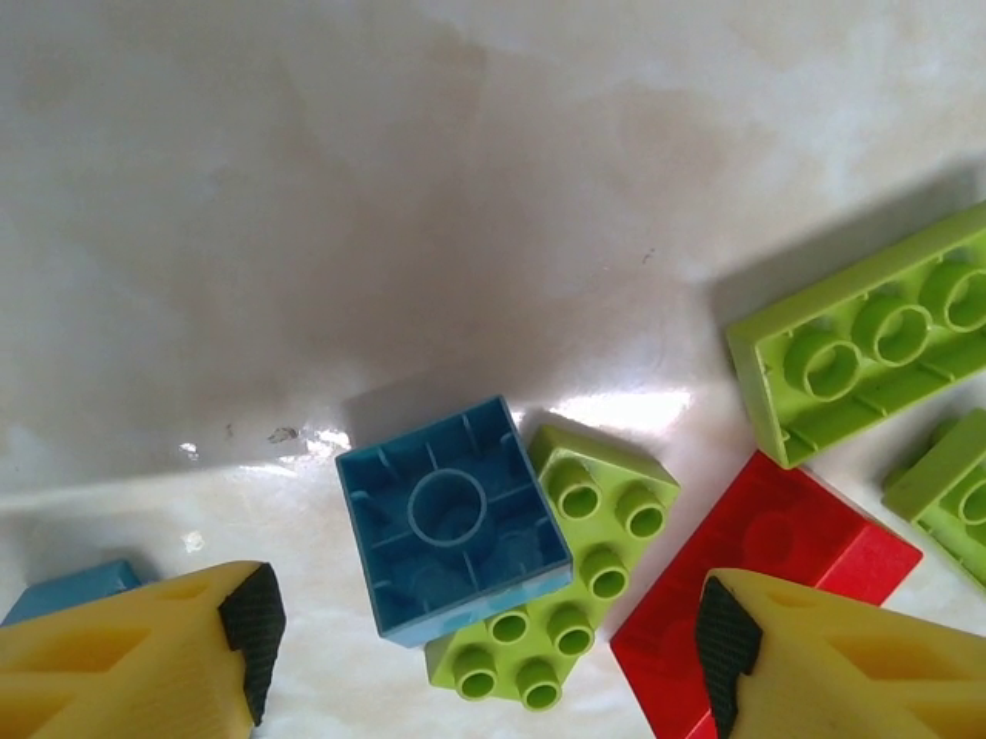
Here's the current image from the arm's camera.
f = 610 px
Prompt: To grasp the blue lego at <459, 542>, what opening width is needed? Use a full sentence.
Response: The true width of the blue lego at <459, 542> is 0.033 m.

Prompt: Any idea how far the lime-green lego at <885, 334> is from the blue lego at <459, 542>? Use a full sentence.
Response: From the lime-green lego at <885, 334> to the blue lego at <459, 542> it is 0.098 m.

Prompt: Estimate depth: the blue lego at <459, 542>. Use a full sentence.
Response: The distance from the camera to the blue lego at <459, 542> is 0.100 m.

